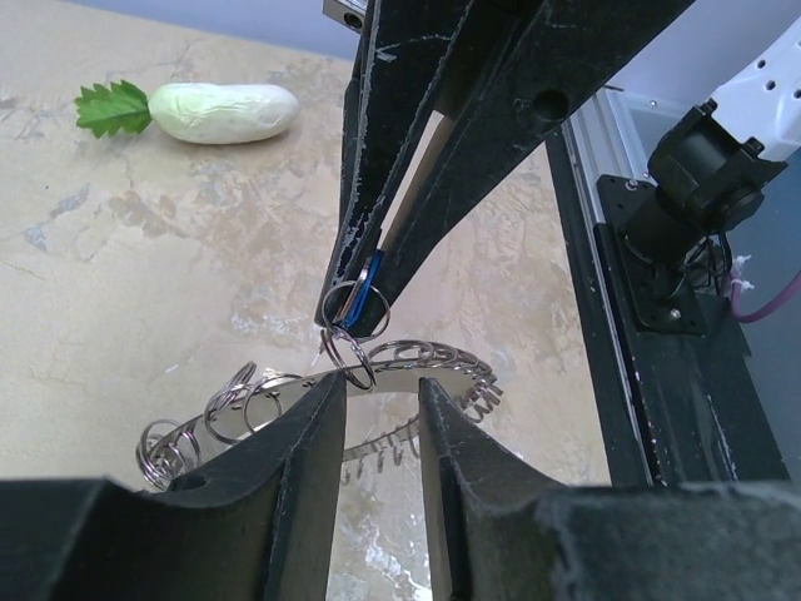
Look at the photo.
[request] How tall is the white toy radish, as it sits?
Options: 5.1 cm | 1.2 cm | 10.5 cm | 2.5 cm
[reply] 5.1 cm
